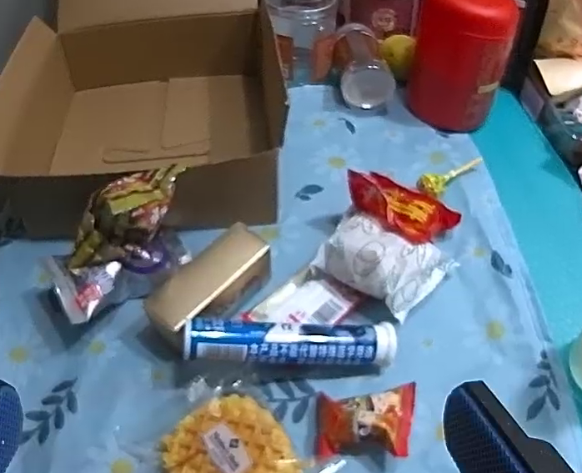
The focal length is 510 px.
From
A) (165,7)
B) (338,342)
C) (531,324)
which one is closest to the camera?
(338,342)

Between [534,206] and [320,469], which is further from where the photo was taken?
[534,206]

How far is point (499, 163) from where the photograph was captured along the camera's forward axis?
50.6 cm

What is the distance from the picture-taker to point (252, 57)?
577 millimetres

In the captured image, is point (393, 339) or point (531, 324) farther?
point (531, 324)

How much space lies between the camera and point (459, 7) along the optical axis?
434mm

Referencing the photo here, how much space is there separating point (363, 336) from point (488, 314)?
0.12m

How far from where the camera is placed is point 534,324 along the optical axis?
38.1 cm

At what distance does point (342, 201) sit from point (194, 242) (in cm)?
13.9

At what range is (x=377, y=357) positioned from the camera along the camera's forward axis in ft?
1.15

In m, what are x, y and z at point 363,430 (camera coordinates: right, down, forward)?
(0.048, 0.122, 0.309)

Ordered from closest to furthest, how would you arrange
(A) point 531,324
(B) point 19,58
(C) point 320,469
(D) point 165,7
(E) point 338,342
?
(C) point 320,469 < (E) point 338,342 < (A) point 531,324 < (B) point 19,58 < (D) point 165,7

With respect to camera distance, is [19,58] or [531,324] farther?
[19,58]

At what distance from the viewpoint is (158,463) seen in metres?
0.31

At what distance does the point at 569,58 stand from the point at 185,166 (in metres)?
0.47

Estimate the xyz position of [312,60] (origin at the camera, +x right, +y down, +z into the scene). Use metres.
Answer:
(0.026, -0.196, 0.551)

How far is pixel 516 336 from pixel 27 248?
1.410ft

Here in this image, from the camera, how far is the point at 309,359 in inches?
13.33

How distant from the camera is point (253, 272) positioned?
15.13 inches

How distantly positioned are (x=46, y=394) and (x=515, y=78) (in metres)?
0.60

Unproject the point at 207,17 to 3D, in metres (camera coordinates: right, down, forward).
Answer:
(-0.089, -0.242, 0.528)

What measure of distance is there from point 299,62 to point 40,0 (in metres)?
0.41

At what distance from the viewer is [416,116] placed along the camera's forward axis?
1.813 feet
